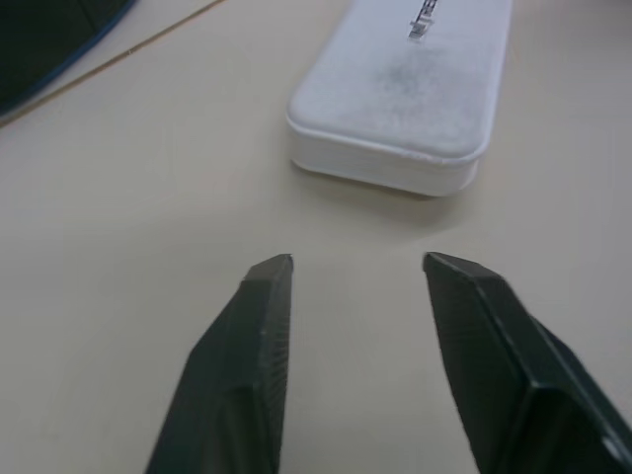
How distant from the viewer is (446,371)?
0.08m

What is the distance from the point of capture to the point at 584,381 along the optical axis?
5.9 cm

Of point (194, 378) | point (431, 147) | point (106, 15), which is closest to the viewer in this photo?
point (194, 378)

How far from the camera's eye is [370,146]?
0.437ft

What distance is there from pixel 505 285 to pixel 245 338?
4.7cm

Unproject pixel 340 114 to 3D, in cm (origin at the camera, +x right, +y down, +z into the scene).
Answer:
(0.8, -4.4, 13.6)

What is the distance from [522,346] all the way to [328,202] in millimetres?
102

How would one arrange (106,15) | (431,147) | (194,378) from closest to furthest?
(194,378)
(431,147)
(106,15)

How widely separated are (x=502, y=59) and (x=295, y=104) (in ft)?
0.28

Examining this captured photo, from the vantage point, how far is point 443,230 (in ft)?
0.48

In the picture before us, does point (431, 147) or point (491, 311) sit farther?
point (431, 147)

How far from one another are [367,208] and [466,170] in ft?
0.13

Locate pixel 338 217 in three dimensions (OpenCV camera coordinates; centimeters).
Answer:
(0.8, -0.8, 14.9)

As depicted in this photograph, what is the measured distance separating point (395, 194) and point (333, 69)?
54 millimetres

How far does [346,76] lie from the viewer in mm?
146

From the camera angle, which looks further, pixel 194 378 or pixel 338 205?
pixel 338 205

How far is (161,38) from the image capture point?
0.22m

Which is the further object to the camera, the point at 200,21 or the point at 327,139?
the point at 200,21

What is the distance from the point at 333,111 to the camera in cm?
13.7

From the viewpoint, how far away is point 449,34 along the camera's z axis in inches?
6.24

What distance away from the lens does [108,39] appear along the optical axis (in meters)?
0.22

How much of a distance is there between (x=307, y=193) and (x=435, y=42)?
80 mm

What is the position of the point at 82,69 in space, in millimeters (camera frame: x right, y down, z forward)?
(-124, -90, 204)
